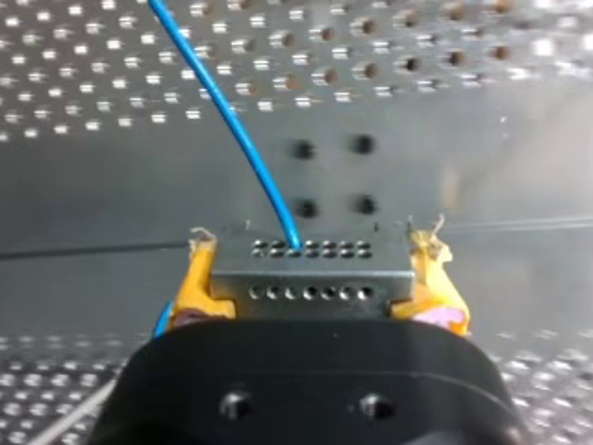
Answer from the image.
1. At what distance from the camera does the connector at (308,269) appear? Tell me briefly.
From the lens, the connector at (308,269) is about 11.9 centimetres away.
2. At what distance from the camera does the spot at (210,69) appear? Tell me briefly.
From the lens, the spot at (210,69) is about 28.7 centimetres away.
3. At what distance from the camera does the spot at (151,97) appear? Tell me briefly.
From the lens, the spot at (151,97) is about 29.9 centimetres away.
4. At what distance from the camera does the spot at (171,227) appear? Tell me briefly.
From the lens, the spot at (171,227) is about 31.0 centimetres away.
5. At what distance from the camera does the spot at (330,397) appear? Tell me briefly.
From the lens, the spot at (330,397) is about 7.4 centimetres away.
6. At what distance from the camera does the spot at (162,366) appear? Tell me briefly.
From the lens, the spot at (162,366) is about 8.0 centimetres away.
